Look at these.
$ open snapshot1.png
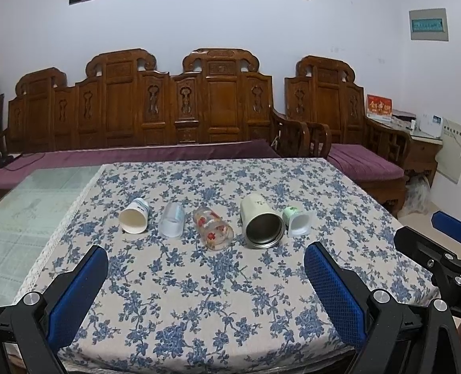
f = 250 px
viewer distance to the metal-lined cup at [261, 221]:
54.0 cm
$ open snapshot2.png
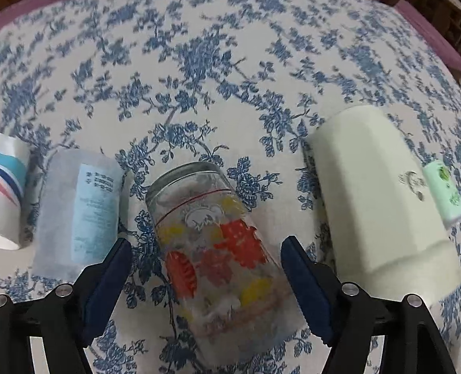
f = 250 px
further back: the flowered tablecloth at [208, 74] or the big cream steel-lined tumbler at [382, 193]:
the flowered tablecloth
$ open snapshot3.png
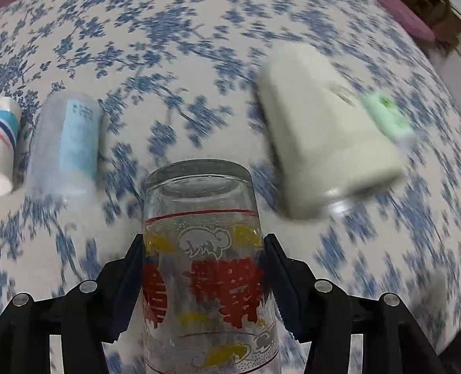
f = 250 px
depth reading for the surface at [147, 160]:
19.5 cm
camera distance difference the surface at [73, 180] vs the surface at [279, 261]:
4.6 cm
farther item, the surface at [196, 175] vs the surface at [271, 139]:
the surface at [271, 139]
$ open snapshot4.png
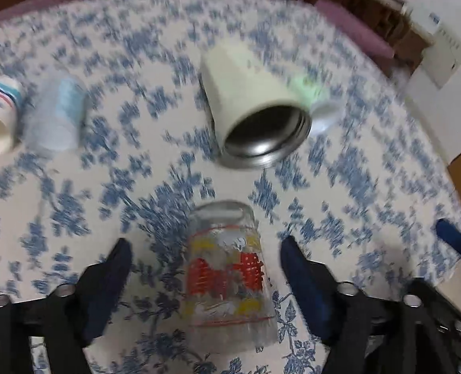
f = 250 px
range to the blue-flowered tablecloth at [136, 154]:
23.5 cm
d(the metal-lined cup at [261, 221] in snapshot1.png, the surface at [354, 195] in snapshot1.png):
43.1 cm
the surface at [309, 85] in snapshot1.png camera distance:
162.3 cm
